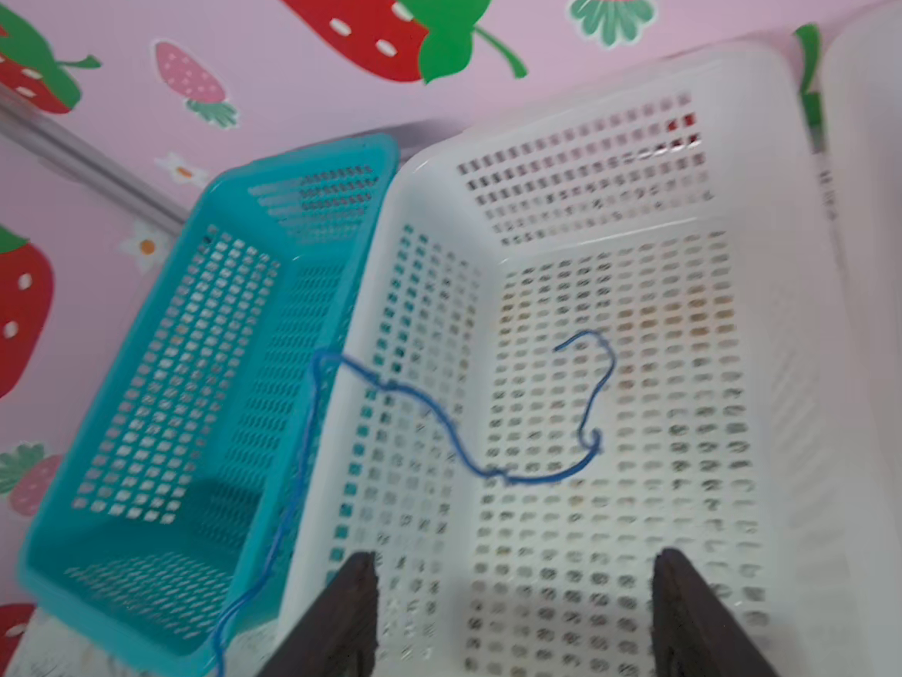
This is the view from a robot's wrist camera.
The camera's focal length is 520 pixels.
(1) Fingertips to the white basket @ (x=624, y=213), what's the distance?
Solution: 30.4 cm
